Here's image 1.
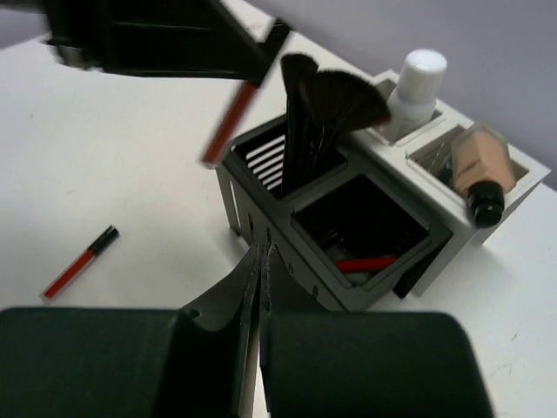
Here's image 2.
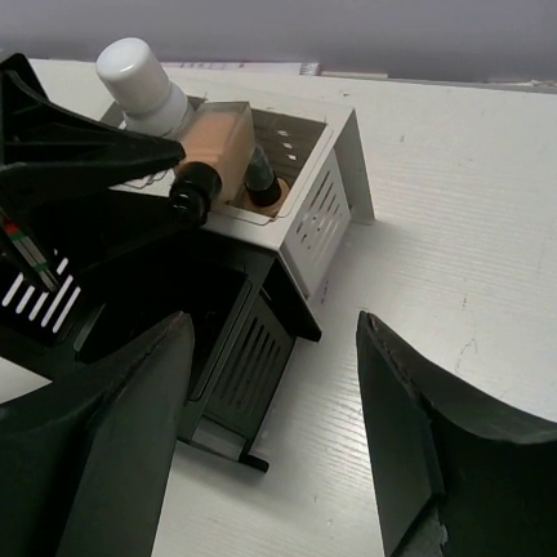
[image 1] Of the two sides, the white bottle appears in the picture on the right.
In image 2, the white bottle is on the left.
